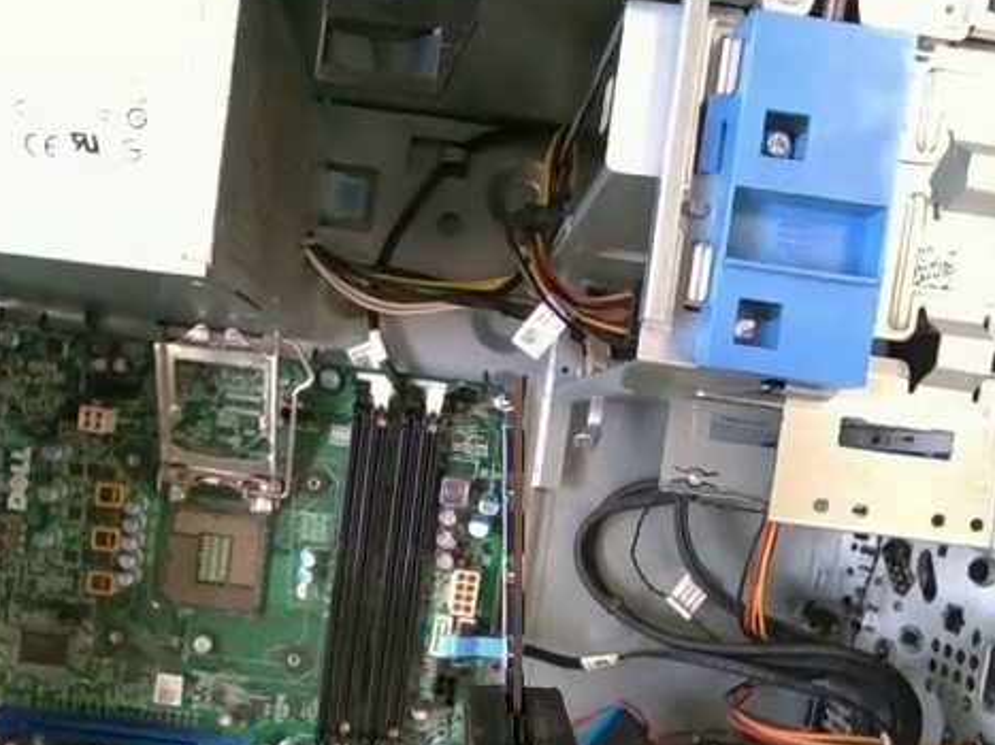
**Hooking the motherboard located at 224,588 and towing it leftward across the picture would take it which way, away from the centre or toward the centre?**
away from the centre

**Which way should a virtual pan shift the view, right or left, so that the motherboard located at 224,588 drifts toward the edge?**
right

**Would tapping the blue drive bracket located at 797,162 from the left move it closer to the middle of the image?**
no

